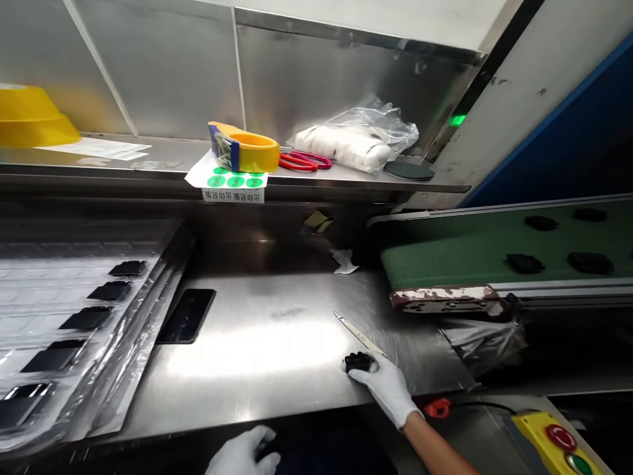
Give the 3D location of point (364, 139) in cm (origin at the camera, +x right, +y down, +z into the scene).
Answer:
(9.2, -25.4, 41.0)

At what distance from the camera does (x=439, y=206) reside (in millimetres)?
797

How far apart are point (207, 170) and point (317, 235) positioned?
47.2 cm

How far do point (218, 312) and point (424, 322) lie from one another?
1.794 ft

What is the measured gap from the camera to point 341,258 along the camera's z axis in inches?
27.19

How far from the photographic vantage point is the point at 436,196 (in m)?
0.75

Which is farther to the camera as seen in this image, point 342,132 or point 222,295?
point 222,295

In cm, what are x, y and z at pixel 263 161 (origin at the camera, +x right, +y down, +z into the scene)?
(-8.7, -16.4, 33.8)

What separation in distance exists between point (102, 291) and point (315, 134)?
0.56 meters

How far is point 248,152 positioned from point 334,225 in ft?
1.51

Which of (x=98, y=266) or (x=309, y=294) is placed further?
(x=309, y=294)

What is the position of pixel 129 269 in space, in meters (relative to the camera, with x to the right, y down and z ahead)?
(-0.386, 0.086, 0.418)

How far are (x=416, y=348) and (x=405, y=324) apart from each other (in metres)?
0.07

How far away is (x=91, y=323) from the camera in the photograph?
0.32 metres

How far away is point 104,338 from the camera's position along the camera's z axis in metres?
0.33

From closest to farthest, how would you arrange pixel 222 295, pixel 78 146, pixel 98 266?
pixel 78 146, pixel 98 266, pixel 222 295

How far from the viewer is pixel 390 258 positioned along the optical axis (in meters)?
0.57

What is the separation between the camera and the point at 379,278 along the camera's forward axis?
0.67 meters

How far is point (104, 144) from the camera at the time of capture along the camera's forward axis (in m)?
0.36

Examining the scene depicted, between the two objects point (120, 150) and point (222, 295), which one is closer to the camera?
point (120, 150)

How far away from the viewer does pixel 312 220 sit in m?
0.68

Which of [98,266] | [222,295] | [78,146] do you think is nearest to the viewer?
[78,146]

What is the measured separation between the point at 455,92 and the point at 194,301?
98.5cm
